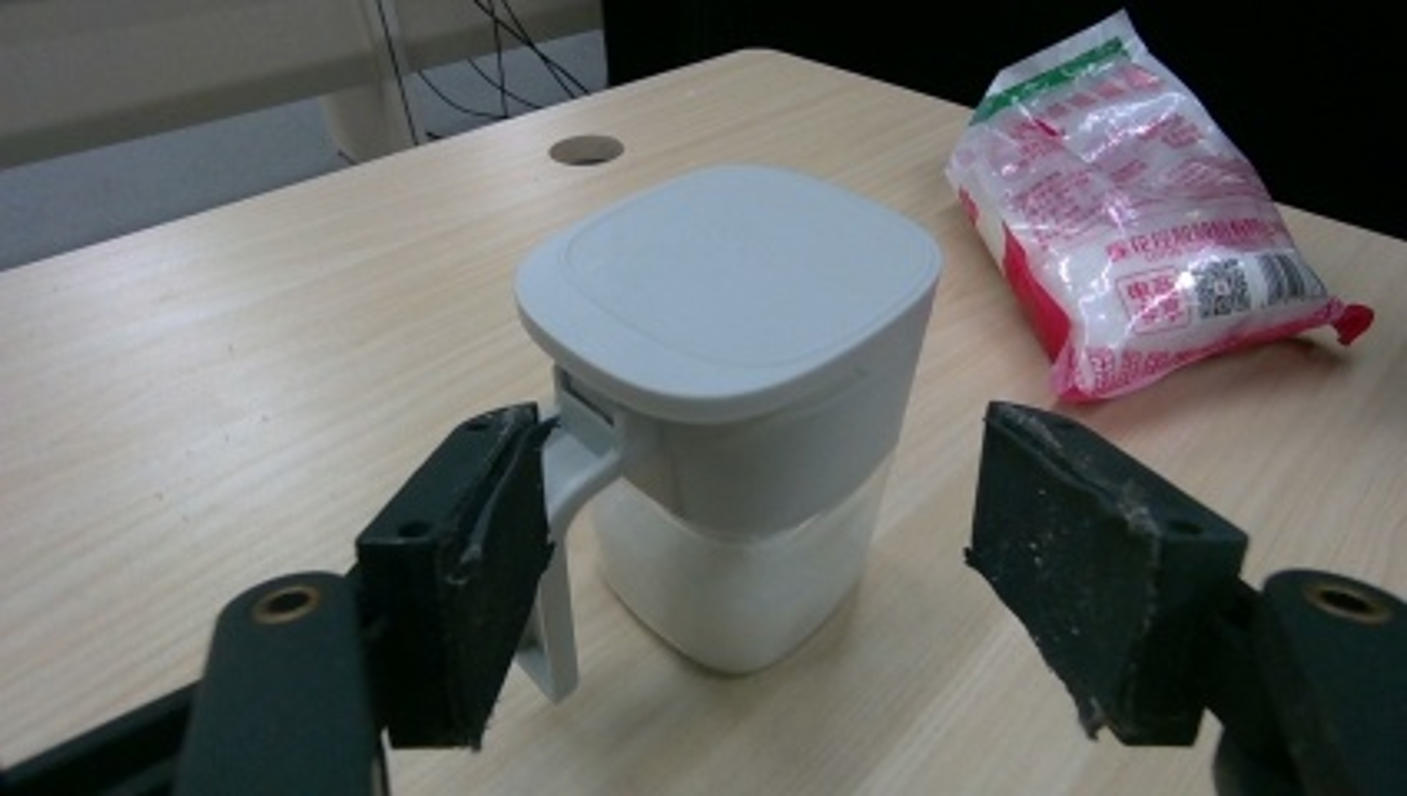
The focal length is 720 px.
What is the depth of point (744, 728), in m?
0.194
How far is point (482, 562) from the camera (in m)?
0.076
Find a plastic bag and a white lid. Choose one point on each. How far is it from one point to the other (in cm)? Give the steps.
Plastic bag: pixel (1106, 184), depth ~ 30.2 cm
White lid: pixel (705, 296), depth ~ 15.1 cm
Difference in the image plane ~ 18.3 cm
Depth difference = 30.2 - 15.1 = 15.1 cm
Distance = sqrt(difference in the image plane**2 + depth difference**2) = sqrt(18.3**2 + 15.1**2) = 23.7 cm
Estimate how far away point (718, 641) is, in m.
0.193
